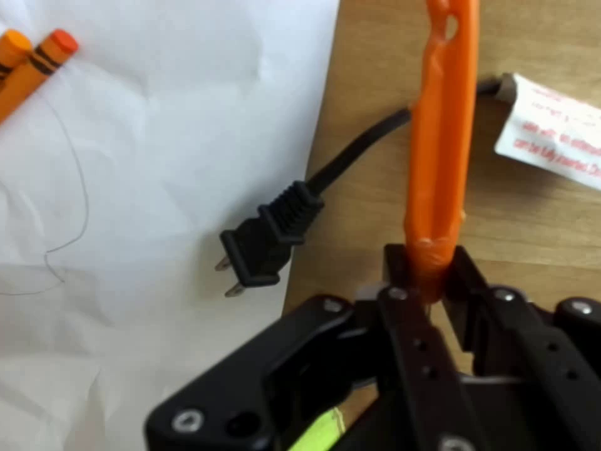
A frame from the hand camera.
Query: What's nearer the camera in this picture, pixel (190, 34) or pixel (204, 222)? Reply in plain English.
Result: Pixel (190, 34) is the nearer one.
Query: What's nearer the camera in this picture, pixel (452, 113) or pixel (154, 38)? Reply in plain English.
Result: Pixel (452, 113) is the nearer one.
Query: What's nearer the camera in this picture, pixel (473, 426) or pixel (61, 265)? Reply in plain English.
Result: Pixel (473, 426) is the nearer one.
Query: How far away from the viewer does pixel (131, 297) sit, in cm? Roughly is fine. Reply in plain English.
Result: It's roughly 21 cm from the lens.
